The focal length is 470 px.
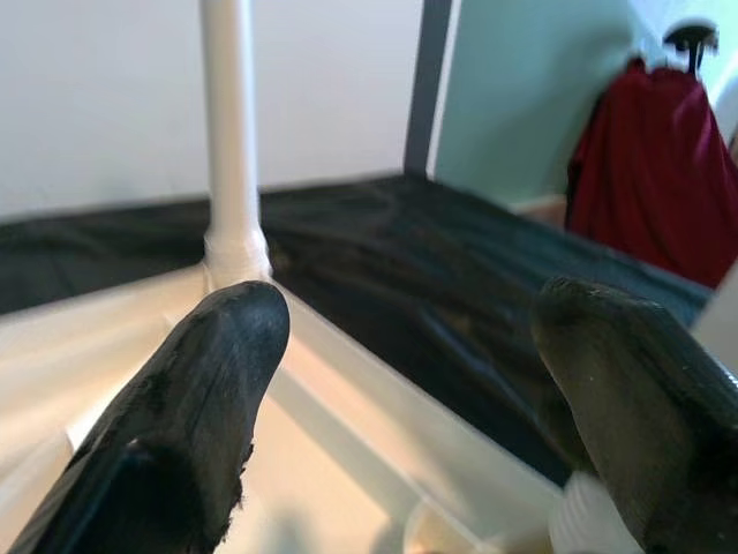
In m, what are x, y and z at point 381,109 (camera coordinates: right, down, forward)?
(0.015, -0.298, 0.832)

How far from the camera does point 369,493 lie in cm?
25.6

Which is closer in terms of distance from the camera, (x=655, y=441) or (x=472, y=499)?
(x=655, y=441)

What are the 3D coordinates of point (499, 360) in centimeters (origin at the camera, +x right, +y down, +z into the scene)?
(10.8, 7.1, 39.7)

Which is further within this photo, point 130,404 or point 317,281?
point 317,281

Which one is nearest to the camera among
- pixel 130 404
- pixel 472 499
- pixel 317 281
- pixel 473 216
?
pixel 130 404

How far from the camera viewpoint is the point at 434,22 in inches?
32.41

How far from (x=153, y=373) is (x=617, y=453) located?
2.79 inches

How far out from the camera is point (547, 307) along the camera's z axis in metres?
0.10

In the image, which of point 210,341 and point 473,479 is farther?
point 473,479

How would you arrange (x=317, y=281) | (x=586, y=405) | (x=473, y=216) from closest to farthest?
(x=586, y=405)
(x=317, y=281)
(x=473, y=216)

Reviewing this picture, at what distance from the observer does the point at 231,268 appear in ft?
1.17

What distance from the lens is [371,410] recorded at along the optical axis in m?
0.31

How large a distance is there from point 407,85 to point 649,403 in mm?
858

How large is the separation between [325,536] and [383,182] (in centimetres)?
70.5

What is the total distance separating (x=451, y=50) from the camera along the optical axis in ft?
2.83

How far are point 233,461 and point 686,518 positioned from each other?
65mm

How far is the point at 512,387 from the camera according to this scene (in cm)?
36.2

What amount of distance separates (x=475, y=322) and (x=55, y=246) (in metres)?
0.45

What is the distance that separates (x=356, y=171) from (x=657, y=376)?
0.81 meters

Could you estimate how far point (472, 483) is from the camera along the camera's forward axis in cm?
26.6

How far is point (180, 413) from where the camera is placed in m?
0.06

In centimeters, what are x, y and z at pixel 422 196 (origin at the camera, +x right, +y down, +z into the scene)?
(8.9, -14.2, 83.5)
